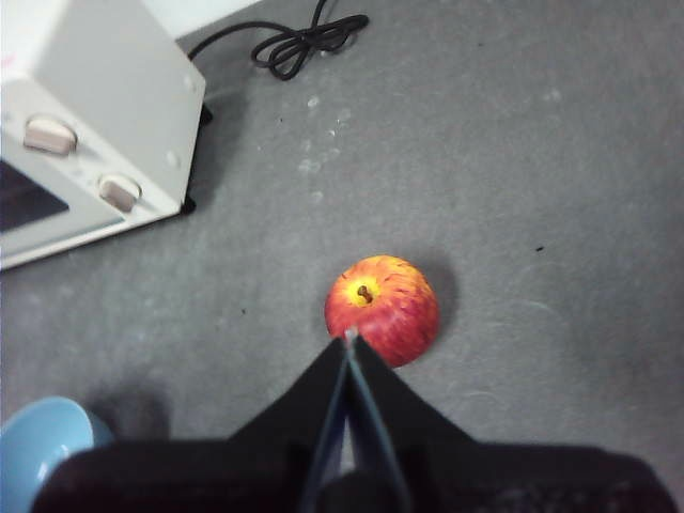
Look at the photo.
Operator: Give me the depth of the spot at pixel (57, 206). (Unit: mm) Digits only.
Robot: 473
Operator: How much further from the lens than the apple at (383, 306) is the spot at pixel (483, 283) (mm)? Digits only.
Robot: 51
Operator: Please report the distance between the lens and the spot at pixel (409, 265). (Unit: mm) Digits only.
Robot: 321
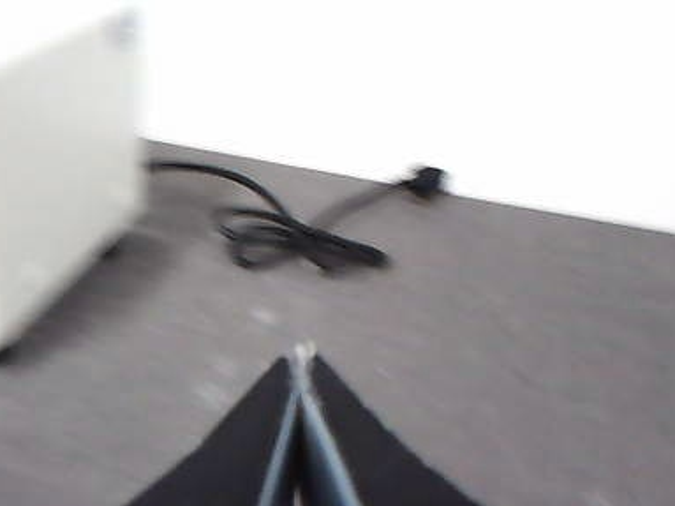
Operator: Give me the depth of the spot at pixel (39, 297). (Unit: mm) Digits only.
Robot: 498
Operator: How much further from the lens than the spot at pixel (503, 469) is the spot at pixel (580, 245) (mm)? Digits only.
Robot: 253
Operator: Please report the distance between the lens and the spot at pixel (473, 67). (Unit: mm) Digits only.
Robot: 725
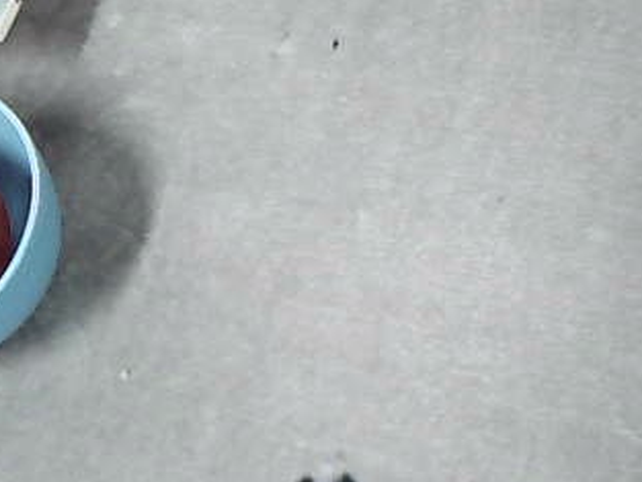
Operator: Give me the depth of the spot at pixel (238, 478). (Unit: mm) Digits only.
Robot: 346
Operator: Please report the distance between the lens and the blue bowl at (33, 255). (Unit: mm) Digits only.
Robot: 343
